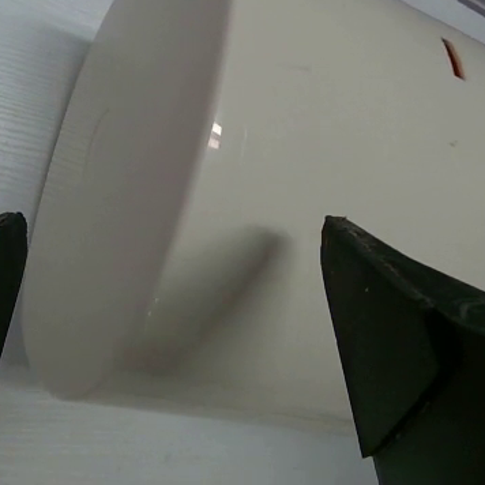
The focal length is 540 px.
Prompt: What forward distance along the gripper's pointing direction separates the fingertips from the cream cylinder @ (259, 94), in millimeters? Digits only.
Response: 41

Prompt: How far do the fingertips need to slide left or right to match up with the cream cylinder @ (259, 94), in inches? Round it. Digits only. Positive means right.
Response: 1

